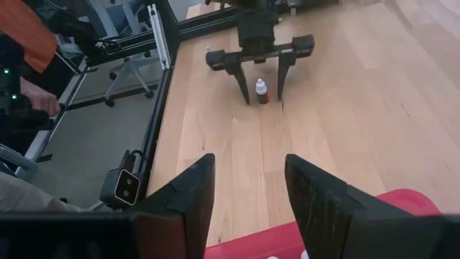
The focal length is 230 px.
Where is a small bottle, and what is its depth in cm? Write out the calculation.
Position in the image: (261, 87)
Edge pixels: (259, 79), (264, 104)
Span in pixels = √((264 - 259)² + (104 - 79)²) = 25 px
Actual span ≈ 4.5 cm
Distance from the camera = focal length × actual span / span in pixels = 230 × 4.5 / 25 = 41.4 cm
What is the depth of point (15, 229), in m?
0.035
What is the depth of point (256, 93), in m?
0.429
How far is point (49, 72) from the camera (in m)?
2.210
